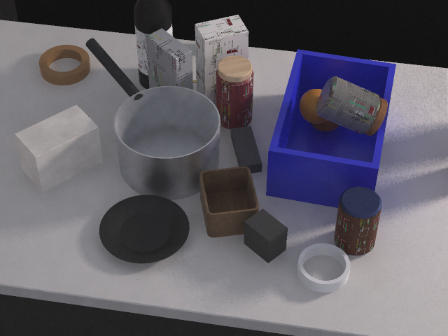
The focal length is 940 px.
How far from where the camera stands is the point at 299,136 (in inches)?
75.02

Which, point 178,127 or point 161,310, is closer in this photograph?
point 161,310

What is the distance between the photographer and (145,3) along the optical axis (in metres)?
1.862

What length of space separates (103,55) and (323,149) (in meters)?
0.473

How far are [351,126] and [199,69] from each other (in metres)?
0.364

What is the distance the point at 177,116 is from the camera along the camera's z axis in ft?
6.208

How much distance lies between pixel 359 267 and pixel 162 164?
15.72 inches

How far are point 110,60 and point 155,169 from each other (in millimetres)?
276

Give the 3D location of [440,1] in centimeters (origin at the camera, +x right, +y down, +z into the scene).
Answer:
(52.7, -40.6, 229.8)

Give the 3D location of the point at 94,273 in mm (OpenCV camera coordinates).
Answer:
(-228, 186, 1666)

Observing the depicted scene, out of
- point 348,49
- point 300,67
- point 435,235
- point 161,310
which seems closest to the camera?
point 161,310

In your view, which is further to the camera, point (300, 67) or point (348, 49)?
point (348, 49)

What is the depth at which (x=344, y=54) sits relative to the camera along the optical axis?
246.2 centimetres

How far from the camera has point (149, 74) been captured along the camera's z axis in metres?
1.927

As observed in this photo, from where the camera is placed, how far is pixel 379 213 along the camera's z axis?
5.356 feet

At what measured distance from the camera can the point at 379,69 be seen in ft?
6.191

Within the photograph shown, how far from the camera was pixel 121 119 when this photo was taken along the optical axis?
1814mm
